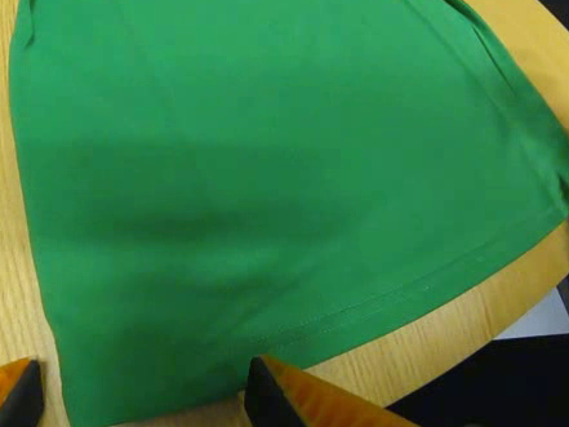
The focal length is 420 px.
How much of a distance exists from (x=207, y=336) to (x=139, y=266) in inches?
1.51

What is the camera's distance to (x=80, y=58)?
17.1 cm

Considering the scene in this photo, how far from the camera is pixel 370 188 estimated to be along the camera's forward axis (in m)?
0.192

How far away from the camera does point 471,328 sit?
0.186 meters

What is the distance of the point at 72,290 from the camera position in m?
0.131

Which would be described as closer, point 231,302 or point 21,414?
point 21,414

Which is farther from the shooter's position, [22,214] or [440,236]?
[440,236]

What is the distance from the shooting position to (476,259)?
0.200 metres

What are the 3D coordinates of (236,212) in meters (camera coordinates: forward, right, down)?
(0.164, -0.019, -0.001)

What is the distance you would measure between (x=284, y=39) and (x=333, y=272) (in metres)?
0.149

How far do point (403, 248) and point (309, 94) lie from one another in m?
0.097

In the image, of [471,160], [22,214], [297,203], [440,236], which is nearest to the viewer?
[22,214]

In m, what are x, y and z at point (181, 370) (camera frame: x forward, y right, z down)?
(0.135, -0.034, 0.065)

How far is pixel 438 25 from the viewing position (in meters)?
0.291

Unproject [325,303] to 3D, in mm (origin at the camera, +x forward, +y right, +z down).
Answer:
(163, 18, 40)

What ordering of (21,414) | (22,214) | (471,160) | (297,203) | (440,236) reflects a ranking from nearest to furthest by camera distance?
(21,414)
(22,214)
(297,203)
(440,236)
(471,160)

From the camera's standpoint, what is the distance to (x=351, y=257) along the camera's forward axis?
6.87 inches

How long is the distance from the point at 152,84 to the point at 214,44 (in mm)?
49

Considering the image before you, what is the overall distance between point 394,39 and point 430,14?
0.083 metres

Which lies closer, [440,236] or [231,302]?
[231,302]

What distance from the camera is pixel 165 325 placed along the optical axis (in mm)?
138

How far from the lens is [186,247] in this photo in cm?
15.1

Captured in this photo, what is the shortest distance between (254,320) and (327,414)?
0.053m
